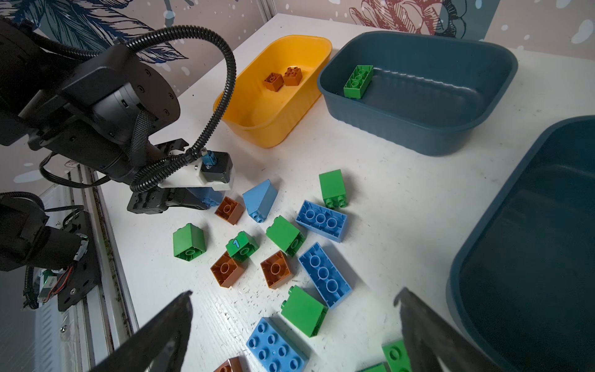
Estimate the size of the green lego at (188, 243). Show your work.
True size ~ 5.3 cm
Opposite edges: (185, 225), (191, 259)
Size in pixels = sqrt((191 - 185)**2 + (259 - 225)**2) = 35 px
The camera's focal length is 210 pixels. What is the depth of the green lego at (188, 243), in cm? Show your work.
Depth = focal length * true size / size in pixels = 210 * 5.3 / 35 = 31.8 cm
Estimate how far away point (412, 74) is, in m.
0.371
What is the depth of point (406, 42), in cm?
34.7
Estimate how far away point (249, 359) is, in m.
0.244
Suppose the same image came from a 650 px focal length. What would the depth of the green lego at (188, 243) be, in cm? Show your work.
Depth = focal length * true size / size in pixels = 650 * 5.3 / 35 = 98.4 cm
